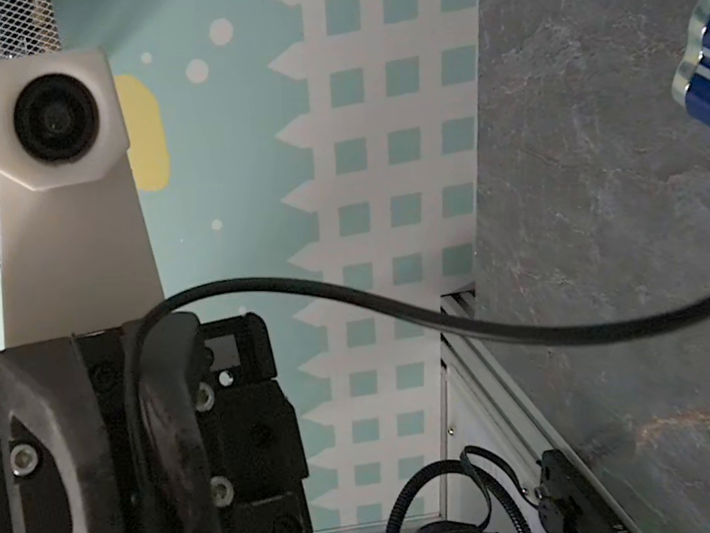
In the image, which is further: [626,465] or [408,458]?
[408,458]

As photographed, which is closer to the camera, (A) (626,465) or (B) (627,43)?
(B) (627,43)

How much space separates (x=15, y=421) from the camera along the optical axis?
0.437 ft

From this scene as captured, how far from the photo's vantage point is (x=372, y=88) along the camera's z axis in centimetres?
65.5

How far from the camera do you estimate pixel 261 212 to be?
670 millimetres

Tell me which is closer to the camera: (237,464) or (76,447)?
(76,447)

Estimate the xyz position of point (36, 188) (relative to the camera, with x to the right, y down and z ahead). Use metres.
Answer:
(-0.083, -0.020, 0.162)

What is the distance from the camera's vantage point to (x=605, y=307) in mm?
479

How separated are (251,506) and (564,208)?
1.250ft

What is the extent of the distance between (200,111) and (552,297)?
1.062 ft

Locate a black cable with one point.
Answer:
(555, 334)

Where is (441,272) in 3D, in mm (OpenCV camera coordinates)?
(77, 6, 751)

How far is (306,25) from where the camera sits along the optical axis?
0.615 meters

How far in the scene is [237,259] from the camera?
0.681m

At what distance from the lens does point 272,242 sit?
685 millimetres

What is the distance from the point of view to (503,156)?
0.580 m

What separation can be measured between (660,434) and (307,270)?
0.347 meters

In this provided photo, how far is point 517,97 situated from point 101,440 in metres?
0.476
